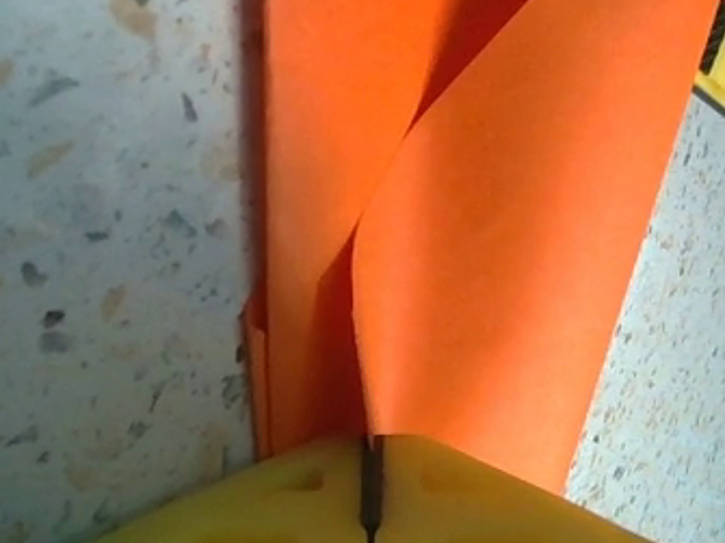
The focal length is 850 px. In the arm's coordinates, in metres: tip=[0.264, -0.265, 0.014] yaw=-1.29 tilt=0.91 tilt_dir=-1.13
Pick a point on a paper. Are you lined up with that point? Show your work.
Paper: pixel (513, 154)
Where the gripper would land if it went straight down: (341, 466)
Gap right in the picture ≈ 0.018 m
Gap up in the picture ≈ 0.035 m
Picture right, in the arm's axes = (cos(yaw), sin(yaw)) = (cos(-1.29), sin(-1.29)) = (0.277, -0.961)
Picture up, in the arm's axes = (-sin(yaw), cos(yaw)) = (0.961, 0.277)
Move = gap right × picture right + gap up × picture up = 0.018 × (0.277, -0.961) + 0.035 × (0.961, 0.277) = (0.039, -0.008) m
New position = tip + move = (0.264, -0.265) + (0.039, -0.008) = (0.303, -0.273) m
Length of the move = √(0.039² + (-0.008)²) = 0.040 m
Lined up (within 0.02 m)? 0.040 ≥ 0.02, so no
